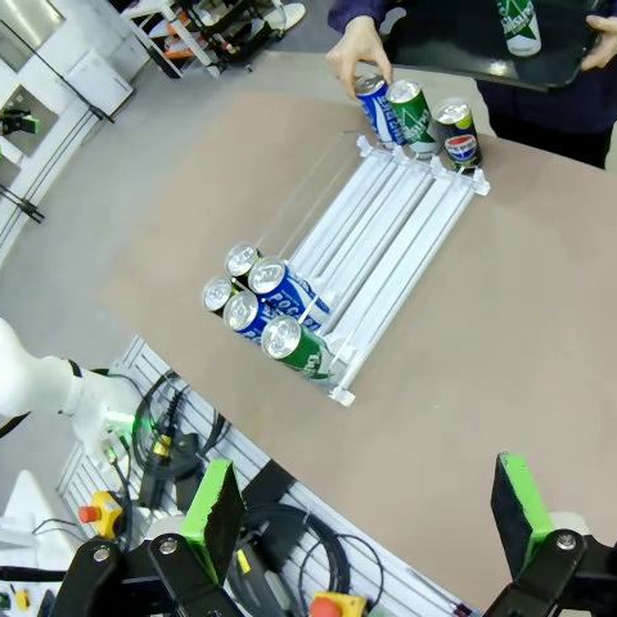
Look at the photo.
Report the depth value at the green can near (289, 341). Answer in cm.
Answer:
51.3
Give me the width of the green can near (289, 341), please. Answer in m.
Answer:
0.047
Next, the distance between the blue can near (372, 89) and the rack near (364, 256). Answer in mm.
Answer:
256
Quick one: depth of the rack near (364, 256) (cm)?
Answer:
68.7
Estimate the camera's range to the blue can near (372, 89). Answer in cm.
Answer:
64.5
